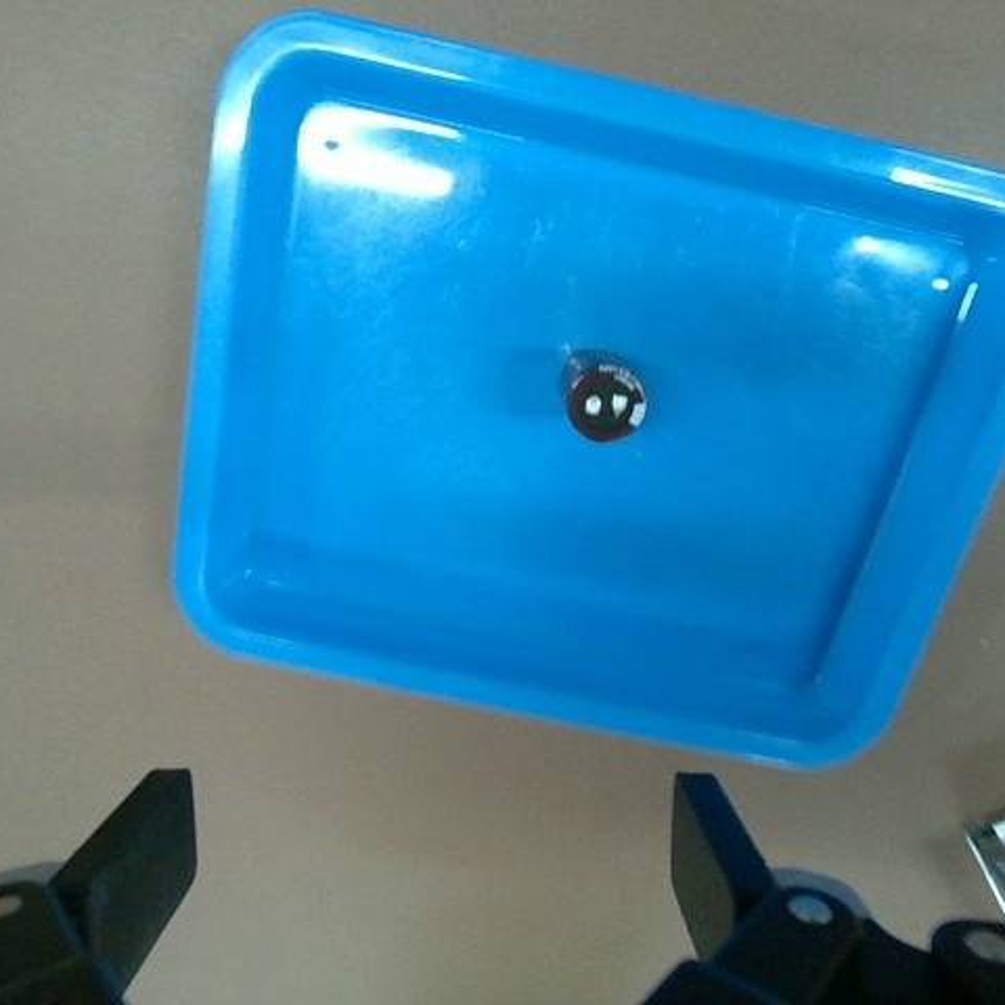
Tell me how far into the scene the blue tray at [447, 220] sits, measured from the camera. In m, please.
0.333

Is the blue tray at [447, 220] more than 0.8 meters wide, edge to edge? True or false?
False

